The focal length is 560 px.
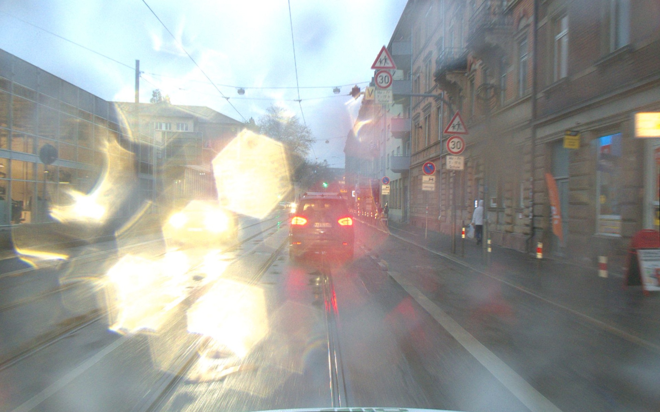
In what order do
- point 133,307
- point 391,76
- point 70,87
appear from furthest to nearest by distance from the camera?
point 70,87
point 391,76
point 133,307

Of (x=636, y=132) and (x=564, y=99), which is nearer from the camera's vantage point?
(x=636, y=132)

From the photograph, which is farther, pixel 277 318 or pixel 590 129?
pixel 590 129

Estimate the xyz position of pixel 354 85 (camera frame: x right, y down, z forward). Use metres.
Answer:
(0.61, -3.61, 17.94)

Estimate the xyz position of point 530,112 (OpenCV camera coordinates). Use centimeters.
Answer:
(646, -285, 1835)

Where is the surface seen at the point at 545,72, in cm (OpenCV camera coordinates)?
(654, -385, 1729)

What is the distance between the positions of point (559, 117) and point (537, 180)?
2.23 meters

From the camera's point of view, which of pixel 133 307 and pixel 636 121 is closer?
pixel 133 307

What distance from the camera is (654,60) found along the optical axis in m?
11.6

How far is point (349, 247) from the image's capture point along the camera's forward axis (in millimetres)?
14758

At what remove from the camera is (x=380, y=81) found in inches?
705

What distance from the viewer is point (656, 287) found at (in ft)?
31.9

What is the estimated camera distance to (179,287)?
973cm

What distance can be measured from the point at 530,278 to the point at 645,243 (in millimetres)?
2602

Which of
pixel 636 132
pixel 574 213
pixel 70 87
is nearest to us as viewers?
pixel 636 132

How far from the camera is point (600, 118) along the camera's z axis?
1385 cm

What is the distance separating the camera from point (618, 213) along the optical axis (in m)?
13.5

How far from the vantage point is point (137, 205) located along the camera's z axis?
38.7 meters

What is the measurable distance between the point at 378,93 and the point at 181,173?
103 ft

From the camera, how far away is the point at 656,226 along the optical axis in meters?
12.0

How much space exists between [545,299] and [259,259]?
777 centimetres

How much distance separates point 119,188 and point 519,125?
3481 cm

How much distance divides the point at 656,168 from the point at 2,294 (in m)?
12.8
